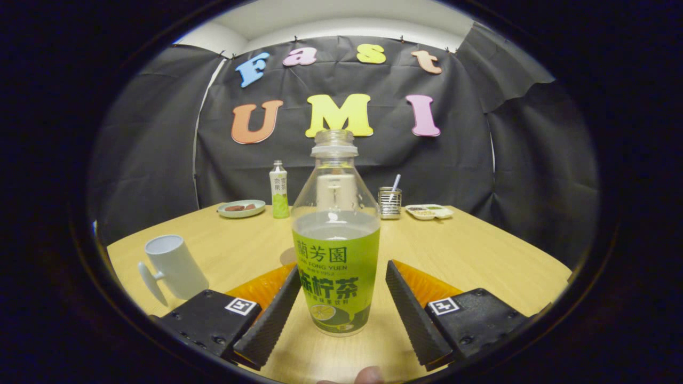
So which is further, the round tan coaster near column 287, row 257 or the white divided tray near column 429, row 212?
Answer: The white divided tray is farther.
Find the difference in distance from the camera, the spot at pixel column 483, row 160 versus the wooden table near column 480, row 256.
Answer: Roughly 44.3cm.
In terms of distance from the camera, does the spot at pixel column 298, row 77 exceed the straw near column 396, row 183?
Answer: Yes
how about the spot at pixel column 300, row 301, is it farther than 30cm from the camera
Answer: No
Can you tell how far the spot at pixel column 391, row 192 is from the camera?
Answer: Its depth is about 54.3cm.
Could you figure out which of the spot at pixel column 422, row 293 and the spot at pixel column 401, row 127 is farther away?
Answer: The spot at pixel column 401, row 127 lies farther out.
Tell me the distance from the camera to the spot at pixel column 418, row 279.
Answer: Depth: 10.7cm.
